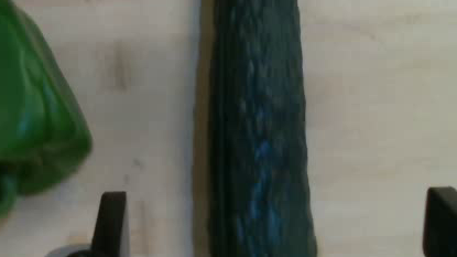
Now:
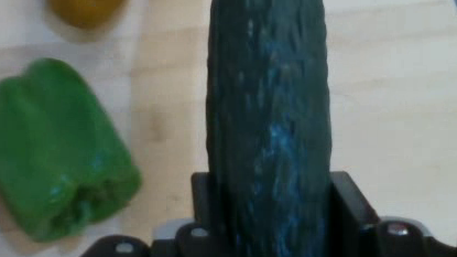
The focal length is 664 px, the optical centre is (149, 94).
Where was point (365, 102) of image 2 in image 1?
[396, 44]
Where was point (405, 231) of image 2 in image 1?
on the gripper
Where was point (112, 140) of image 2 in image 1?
[46, 96]
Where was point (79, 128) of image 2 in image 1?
out of view
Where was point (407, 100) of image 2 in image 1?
[452, 44]
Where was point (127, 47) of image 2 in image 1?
out of view
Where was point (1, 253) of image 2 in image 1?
out of view
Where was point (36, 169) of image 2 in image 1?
out of view
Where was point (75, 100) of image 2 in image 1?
out of view
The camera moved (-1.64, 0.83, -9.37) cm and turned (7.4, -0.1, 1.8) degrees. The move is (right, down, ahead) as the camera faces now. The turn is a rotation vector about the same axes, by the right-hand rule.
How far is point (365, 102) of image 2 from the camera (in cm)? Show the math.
Same point in image 1: (396, 44)
Lens distortion: small
With the camera's turn undone = (396, 44) rotated by (-7.4, 0.1, -1.8) degrees = (396, 122)
Shift in x = 396 - 365 = 31 px
Pixels from centre = 396 - 149 = 247 px
Depth = (focal length × move right - pixels from centre × move ahead) / shift = (664 × (-1.64) - 247 × (-9.37)) / 31 = (-1088.96 - (-2314.39)) / 31 = 1225.43 / 31 = 39.5 cm
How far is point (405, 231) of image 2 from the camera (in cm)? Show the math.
Same point in image 1: it moves with the camera, so can't triangulate
Depth ≈ 13.3 cm
